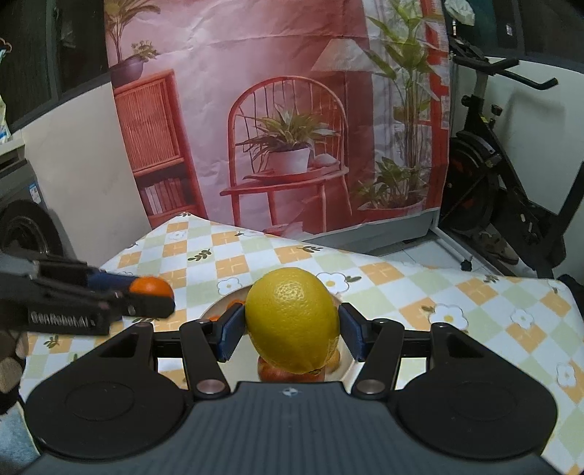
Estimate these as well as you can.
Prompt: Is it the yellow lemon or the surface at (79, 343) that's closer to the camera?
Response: the yellow lemon

